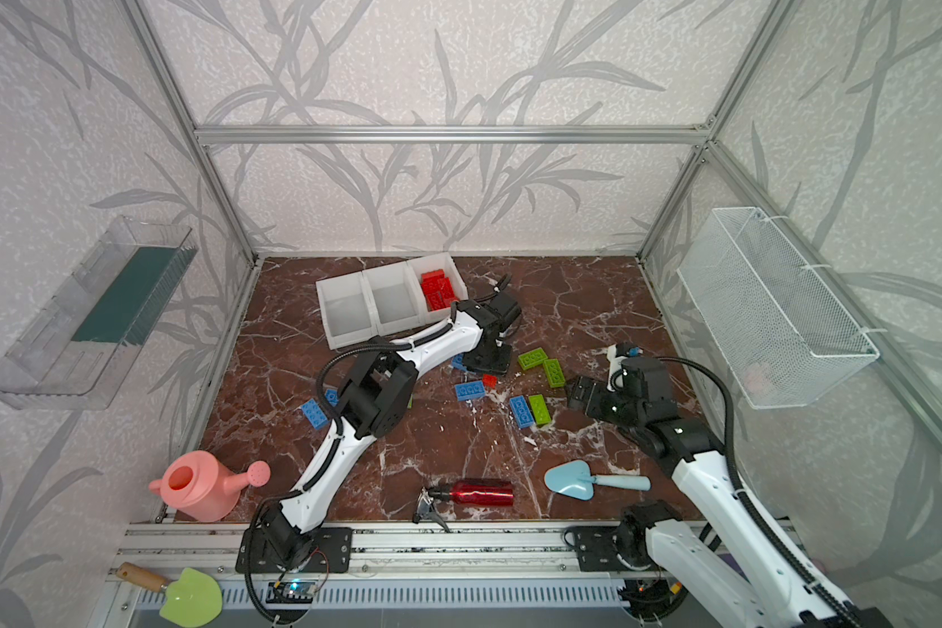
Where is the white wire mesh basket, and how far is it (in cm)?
(769, 337), 80.2 cm
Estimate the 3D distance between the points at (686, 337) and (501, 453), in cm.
61.5
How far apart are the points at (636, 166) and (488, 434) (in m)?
0.76
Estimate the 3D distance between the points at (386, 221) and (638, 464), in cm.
85.3
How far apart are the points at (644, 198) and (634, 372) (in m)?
0.69
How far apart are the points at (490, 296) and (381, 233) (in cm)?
49.7
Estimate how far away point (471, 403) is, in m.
0.94
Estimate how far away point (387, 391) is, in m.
0.59
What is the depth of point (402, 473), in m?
0.84
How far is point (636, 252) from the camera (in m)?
1.27
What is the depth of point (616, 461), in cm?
85.8
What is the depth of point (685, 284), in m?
0.91
